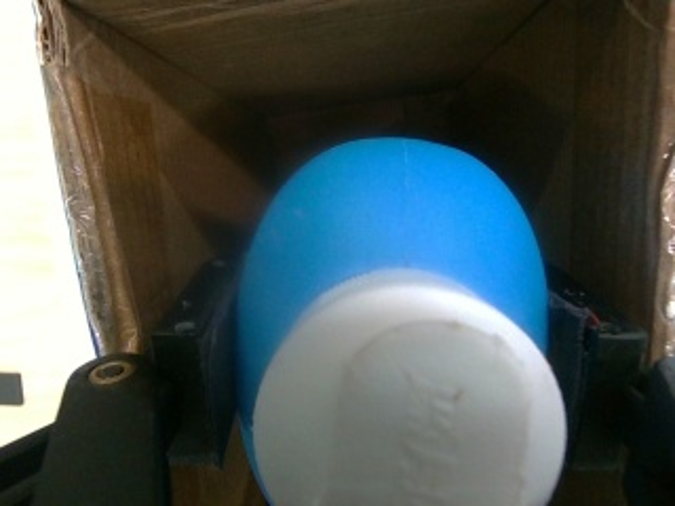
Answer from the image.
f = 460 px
* **est. distance the white cap at (410, 403) to the surface at (157, 399) (metres):** 0.036
* **the white cap at (410, 403) vs the open cardboard box at (123, 211) nearer:** white cap
* **depth at the blue rounded bottle at (389, 235) (metres):** 0.074
* **the surface at (562, 32) camera depth (metres):** 0.104
* **depth at the surface at (608, 127) (metres):** 0.080
* **the blue rounded bottle at (389, 235) to the surface at (125, 401) dist (metres):** 0.046
* **camera-to-surface at (157, 399) distance (metres):** 0.065
* **true distance the surface at (667, 346) to the open cardboard box at (123, 211) (metres):** 0.091
